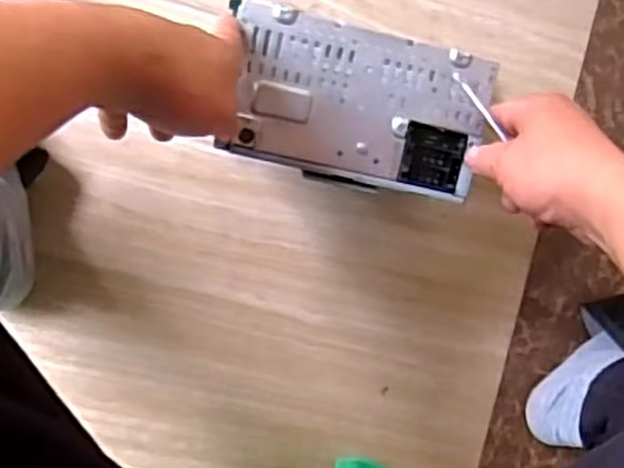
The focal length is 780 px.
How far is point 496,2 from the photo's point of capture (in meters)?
0.737

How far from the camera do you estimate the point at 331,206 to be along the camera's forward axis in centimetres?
72.7

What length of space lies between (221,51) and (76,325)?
378 mm

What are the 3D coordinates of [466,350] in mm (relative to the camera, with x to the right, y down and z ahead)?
(151, 114, 743)

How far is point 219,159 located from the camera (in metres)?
0.722

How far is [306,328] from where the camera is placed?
0.738m

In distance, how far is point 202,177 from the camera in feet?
2.368

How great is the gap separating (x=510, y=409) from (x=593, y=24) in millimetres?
387

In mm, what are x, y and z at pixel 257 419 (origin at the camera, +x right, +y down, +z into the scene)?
(-50, 176, 738)

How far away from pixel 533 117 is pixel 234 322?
0.376m

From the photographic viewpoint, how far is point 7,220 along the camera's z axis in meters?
0.634

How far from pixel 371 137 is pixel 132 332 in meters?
0.315

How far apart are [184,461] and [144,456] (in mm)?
36

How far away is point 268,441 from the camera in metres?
0.740

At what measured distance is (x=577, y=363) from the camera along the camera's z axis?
2.339ft

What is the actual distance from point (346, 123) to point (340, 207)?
198 millimetres

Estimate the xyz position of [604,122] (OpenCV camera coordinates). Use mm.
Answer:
(287, -108, 739)

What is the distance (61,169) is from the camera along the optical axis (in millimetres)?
710
